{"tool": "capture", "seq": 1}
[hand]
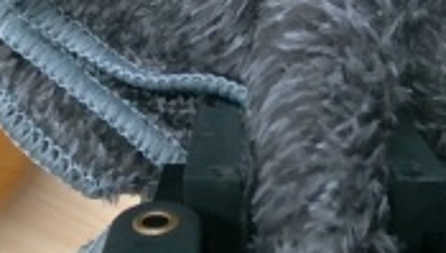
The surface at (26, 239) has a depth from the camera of 0.213 m.
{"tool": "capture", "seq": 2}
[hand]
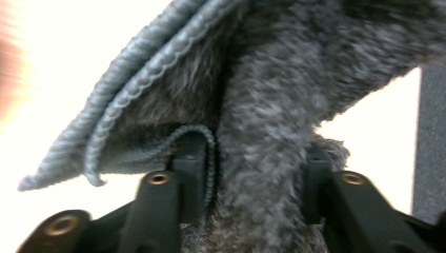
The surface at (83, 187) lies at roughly 0.136 m from the camera.
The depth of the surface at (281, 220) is 0.074 m.
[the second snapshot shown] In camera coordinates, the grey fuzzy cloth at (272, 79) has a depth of 0.074 m.
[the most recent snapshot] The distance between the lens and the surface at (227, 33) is 0.074 m.
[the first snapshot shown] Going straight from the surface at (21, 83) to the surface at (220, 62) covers 0.032 m.
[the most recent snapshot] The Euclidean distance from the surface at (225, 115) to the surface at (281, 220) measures 0.040 m.
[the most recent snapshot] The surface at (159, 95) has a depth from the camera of 0.073 m.
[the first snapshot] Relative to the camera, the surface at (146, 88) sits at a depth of 0.091 m.
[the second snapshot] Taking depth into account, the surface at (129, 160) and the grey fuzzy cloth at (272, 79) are 0.061 m apart.
